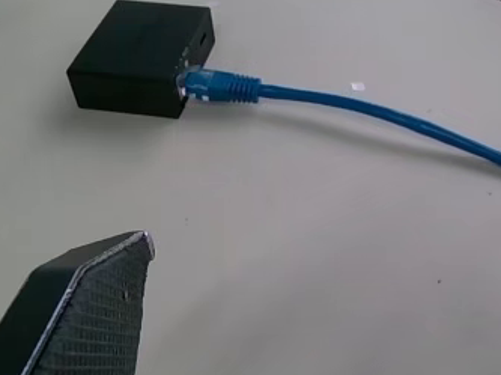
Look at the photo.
- the small black box distance from viewpoint: 23 centimeters
- width across the small black box: 5 centimeters
